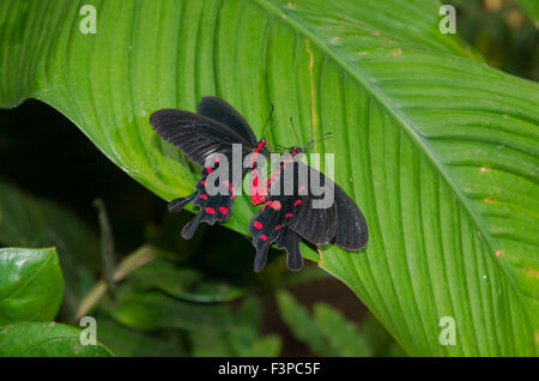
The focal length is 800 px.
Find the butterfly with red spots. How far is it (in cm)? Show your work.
Location: (205, 145)
Edges: (204, 97), (212, 224)
Size in pixels = sqrt((212 - 204)^2 + (224 - 97)^2) = 127 px
True size ≈ 6.3 cm
Distance from the camera = focal length * true size / size in pixels = 800 * 6.3 / 127 = 39.7 cm
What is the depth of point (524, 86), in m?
0.412
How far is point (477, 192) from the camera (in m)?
0.392
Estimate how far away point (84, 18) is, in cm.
41.4
